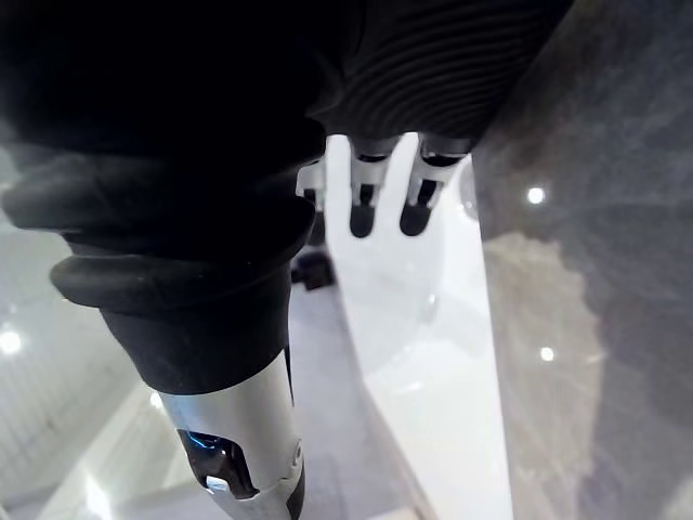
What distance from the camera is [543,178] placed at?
3.46 inches

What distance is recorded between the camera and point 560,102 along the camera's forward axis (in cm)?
7.8

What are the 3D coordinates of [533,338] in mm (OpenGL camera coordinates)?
(63, -22, -107)

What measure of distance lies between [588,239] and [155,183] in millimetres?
93

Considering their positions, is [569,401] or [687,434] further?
[569,401]

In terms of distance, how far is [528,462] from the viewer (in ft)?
0.398

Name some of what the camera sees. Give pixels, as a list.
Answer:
- basin (422, 347)

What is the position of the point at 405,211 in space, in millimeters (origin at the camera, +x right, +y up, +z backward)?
(36, 32, -175)

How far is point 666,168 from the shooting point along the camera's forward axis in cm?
6.0

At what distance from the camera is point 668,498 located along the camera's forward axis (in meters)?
0.073

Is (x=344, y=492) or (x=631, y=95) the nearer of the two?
(x=631, y=95)

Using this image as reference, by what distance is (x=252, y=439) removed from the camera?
0.076 meters

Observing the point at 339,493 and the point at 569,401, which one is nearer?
the point at 569,401

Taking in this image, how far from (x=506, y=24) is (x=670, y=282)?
6.0 centimetres

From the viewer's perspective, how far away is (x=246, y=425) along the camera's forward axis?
74mm

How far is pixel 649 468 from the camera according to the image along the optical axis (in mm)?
79

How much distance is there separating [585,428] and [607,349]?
3.0 cm

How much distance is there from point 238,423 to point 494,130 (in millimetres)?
106
